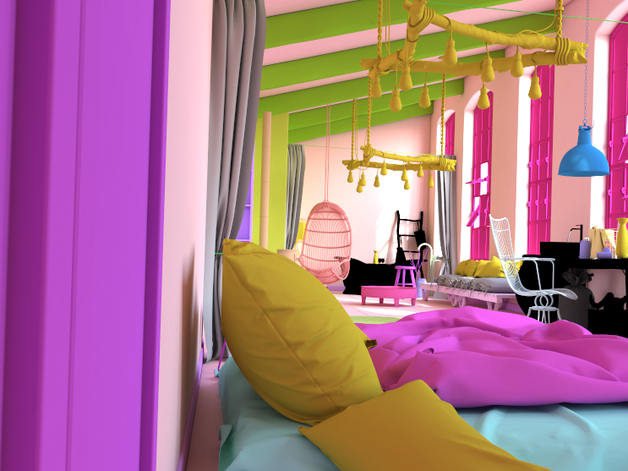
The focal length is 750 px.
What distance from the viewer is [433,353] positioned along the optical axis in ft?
8.76

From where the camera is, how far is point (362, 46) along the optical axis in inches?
375

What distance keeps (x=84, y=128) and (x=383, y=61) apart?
5.95 meters

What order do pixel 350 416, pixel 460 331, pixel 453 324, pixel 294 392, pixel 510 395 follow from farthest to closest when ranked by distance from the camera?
pixel 453 324 → pixel 460 331 → pixel 510 395 → pixel 294 392 → pixel 350 416

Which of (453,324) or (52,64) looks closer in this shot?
(52,64)

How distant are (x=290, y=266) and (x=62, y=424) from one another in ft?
6.56

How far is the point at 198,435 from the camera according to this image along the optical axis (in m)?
3.13

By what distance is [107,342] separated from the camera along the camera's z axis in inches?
34.6

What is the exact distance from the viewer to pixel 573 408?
108 inches

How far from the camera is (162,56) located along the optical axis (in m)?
1.31

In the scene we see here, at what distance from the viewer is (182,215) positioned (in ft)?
7.16

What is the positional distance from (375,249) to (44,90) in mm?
15468

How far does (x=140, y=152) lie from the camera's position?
1.17 metres

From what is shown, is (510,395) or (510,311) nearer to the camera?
(510,395)

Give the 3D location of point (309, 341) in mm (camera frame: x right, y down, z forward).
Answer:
(-13, 334, 2364)

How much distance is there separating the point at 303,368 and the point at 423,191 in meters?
13.9

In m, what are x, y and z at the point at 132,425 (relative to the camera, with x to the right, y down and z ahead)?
(-0.28, 0.29, 1.16)

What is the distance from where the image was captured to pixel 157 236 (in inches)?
51.3

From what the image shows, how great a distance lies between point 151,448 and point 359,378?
121cm

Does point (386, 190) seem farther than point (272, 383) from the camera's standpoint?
Yes

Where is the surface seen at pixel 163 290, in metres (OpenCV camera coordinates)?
(-0.30, 0.11, 1.51)

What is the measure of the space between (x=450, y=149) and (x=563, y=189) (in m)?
5.85

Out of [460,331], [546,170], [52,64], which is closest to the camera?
[52,64]
